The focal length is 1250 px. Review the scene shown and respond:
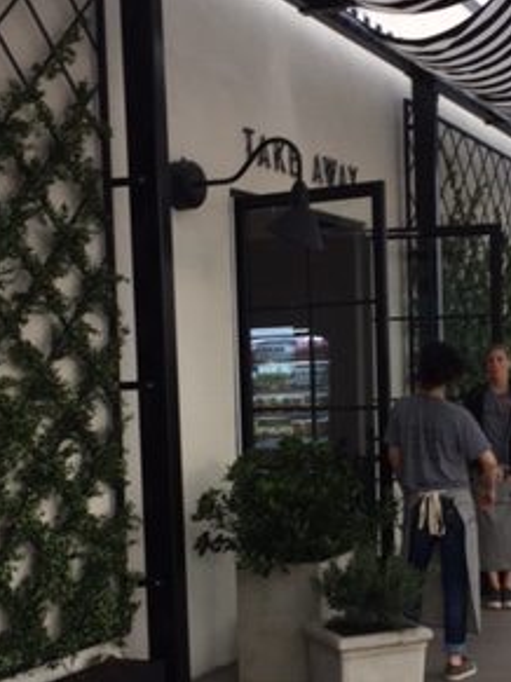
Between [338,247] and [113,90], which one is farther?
[338,247]

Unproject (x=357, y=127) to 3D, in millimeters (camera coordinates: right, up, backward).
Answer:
(679, 1401, -8353)

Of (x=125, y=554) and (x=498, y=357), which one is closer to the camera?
(x=125, y=554)

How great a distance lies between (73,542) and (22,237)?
1.19m

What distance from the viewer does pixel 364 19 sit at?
7860 millimetres

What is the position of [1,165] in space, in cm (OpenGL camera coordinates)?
(-93, 64, -475)

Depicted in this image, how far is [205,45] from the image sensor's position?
642 centimetres

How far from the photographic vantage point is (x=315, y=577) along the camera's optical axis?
5.53 meters

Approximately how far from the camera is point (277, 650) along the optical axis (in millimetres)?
5606

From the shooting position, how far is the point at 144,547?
538 cm

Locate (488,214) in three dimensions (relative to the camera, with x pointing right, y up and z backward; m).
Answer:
(2.07, 1.12, -11.07)

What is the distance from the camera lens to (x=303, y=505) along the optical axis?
549cm

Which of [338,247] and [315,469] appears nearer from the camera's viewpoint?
[315,469]

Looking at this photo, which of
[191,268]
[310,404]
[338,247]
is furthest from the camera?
[338,247]

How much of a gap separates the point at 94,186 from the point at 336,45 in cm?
328

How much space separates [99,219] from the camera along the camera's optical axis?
530cm

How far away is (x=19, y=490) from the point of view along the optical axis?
4.69m

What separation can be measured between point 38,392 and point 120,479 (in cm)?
59

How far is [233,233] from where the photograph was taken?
21.6 feet

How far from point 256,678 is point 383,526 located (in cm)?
109

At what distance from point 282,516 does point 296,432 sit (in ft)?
2.20

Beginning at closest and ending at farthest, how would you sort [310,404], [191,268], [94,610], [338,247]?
1. [94,610]
2. [191,268]
3. [310,404]
4. [338,247]

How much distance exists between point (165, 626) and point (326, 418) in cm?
333
